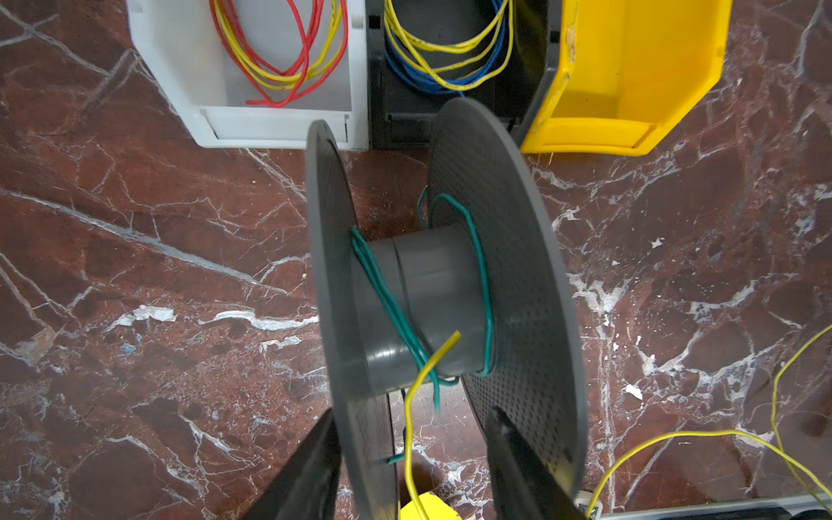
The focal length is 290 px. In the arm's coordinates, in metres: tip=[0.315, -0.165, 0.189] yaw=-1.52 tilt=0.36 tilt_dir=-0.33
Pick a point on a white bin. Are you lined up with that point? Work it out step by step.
White bin: at (206, 87)
Spot straight below the gripper: (383, 289)
Offset right in the image ≈ -0.123 m
Offset up in the image ≈ 0.146 m
Image right, in the arm's axes = (cos(yaw), sin(yaw)) = (cos(-1.52), sin(-1.52)) = (0.051, -0.999)
Image up, in the arm's axes = (-sin(yaw), cos(yaw)) = (0.999, 0.051)
Move = offset right × image right + offset up × image up = -0.123 × (0.051, -0.999) + 0.146 × (0.999, 0.051) = (0.140, 0.130) m
New position = tip + move = (0.315, -0.165) + (0.140, 0.130) = (0.455, -0.035) m
Distance to move = √(0.140² + 0.130²) = 0.191 m
Lined up (within 0.02 m)? 0.191 ≥ 0.02, so no
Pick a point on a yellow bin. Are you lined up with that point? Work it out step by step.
Yellow bin: at (642, 51)
Spot straight below the gripper: (383, 289)
Offset right in the image ≈ 0.222 m
Offset up in the image ≈ 0.196 m
Image right, in the arm's axes = (cos(yaw), sin(yaw)) = (cos(-1.52), sin(-1.52)) = (0.051, -0.999)
Image up, in the arm's axes = (-sin(yaw), cos(yaw)) = (0.999, 0.051)
Move = offset right × image right + offset up × image up = 0.222 × (0.051, -0.999) + 0.196 × (0.999, 0.051) = (0.207, -0.212) m
New position = tip + move = (0.315, -0.165) + (0.207, -0.212) = (0.522, -0.377) m
Distance to move = √(0.207² + (-0.212)²) = 0.296 m
Lined up (within 0.02 m)? 0.296 ≥ 0.02, so no
